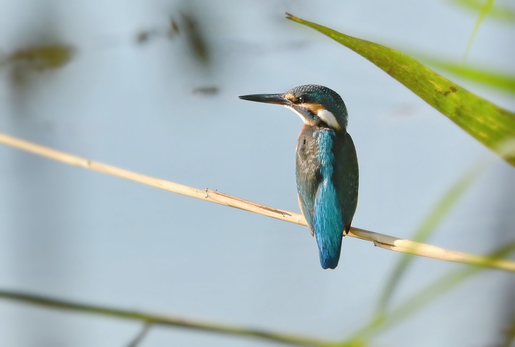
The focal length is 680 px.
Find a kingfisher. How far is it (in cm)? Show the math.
Location: (321, 165)
Edge pixels: (308, 84), (337, 264)
Apparent span = √((337 − 308)² + (264 − 84)²) = 182 px
True span ≈ 12.3 cm
Depth = focal length × true span / apparent span = 680 × 12.3 / 182 = 46.0 cm
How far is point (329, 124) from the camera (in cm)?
49.7
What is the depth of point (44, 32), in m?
0.472
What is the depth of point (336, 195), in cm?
44.9
